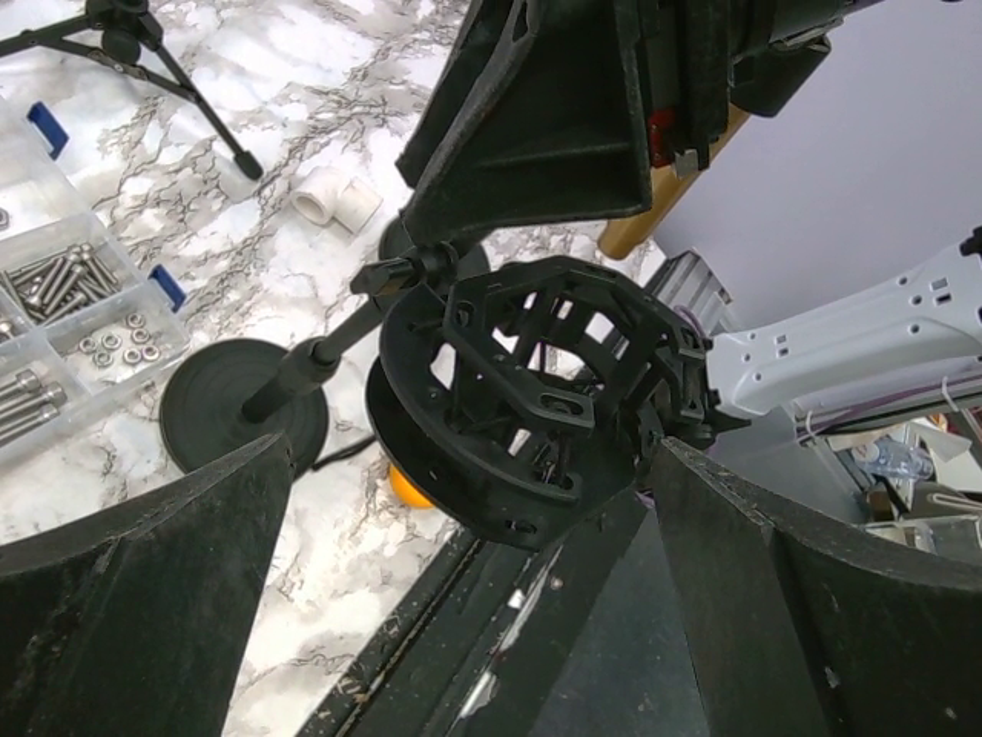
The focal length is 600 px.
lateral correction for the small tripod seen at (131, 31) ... left
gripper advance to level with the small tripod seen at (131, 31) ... 33.7 centimeters
